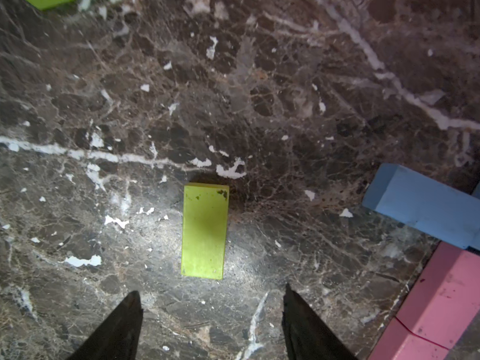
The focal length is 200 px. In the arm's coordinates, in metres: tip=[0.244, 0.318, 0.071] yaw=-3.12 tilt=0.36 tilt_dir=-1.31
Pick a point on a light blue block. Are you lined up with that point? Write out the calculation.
Light blue block: pixel (424, 209)
Going straight down, the gripper lands at: (217, 258)
Offset right in the picture ≈ 0.126 m
Offset up in the picture ≈ 0.033 m
Picture right, in the arm's axes = (cos(yaw), sin(yaw)) = (cos(-3.12), sin(-3.12)) = (-1.000, -0.022)
Picture up, in the arm's axes = (-sin(yaw), cos(yaw)) = (0.022, -1.000)
Move = offset right × picture right + offset up × picture up = 0.126 × (-1.000, -0.022) + 0.033 × (0.022, -1.000) = (-0.125, -0.036) m
Target = tip + move = (0.244, 0.318) + (-0.125, -0.036) = (0.119, 0.282) m
Distance to move = √((-0.125)² + (-0.036)²) = 0.130 m
Lined up (within 0.02 m)? 0.130 ≥ 0.02, so no
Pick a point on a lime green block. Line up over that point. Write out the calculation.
Lime green block: pixel (204, 230)
Going straight down, the gripper lands at: (217, 258)
Offset right in the picture ≈ -0.009 m
Offset up in the picture ≈ 0.018 m
Picture right, in the arm's axes = (cos(yaw), sin(yaw)) = (cos(-3.12), sin(-3.12)) = (-1.000, -0.022)
Picture up, in the arm's axes = (-sin(yaw), cos(yaw)) = (0.022, -1.000)
Move = offset right × picture right + offset up × picture up = -0.009 × (-1.000, -0.022) + 0.018 × (0.022, -1.000) = (0.009, -0.018) m
Target = tip + move = (0.244, 0.318) + (0.009, -0.018) = (0.253, 0.300) m
Distance to move = √(0.009² + (-0.018)²) = 0.02012 m
Lined up to begin with (within 0.02 m)? 0.02012 ≥ 0.02, so no
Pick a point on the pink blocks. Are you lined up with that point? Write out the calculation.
Pink blocks: pixel (449, 289)
Going straight down, the gripper lands at: (217, 258)
Offset right in the picture ≈ 0.149 m
Offset up in the picture ≈ -0.015 m
Picture right, in the arm's axes = (cos(yaw), sin(yaw)) = (cos(-3.12), sin(-3.12)) = (-1.000, -0.022)
Picture up, in the arm's axes = (-sin(yaw), cos(yaw)) = (0.022, -1.000)
Move = offset right × picture right + offset up × picture up = 0.149 × (-1.000, -0.022) + (-0.015) × (0.022, -1.000) = (-0.149, 0.012) m
Target = tip + move = (0.244, 0.318) + (-0.149, 0.012) = (0.095, 0.330) m
Distance to move = √((-0.149)² + 0.012²) = 0.149 m
Lined up (within 0.02 m)? 0.149 ≥ 0.02, so no
